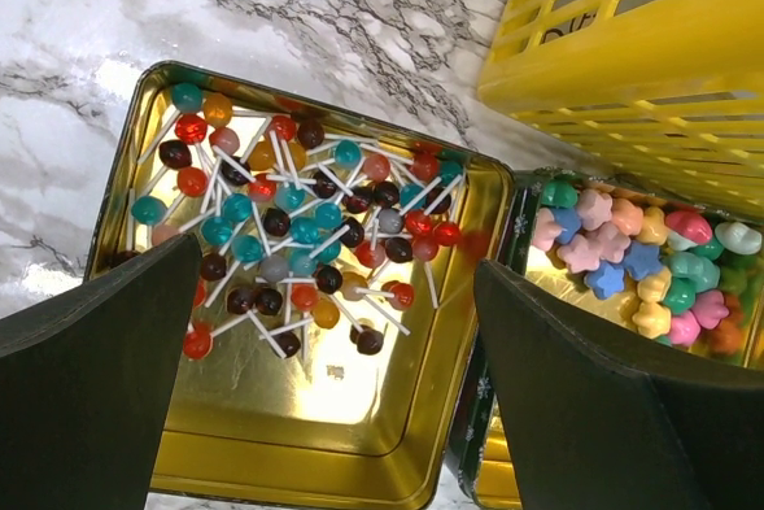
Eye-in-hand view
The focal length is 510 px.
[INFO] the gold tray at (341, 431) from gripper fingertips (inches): 6
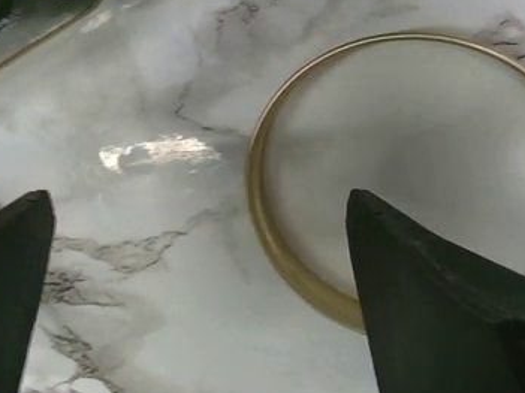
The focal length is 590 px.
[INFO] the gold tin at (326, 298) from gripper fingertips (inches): 2
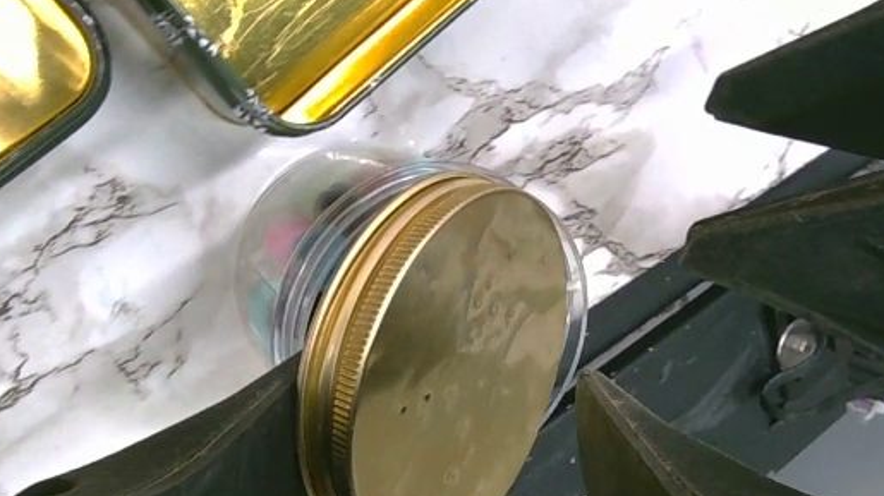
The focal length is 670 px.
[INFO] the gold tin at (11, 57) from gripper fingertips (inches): 5
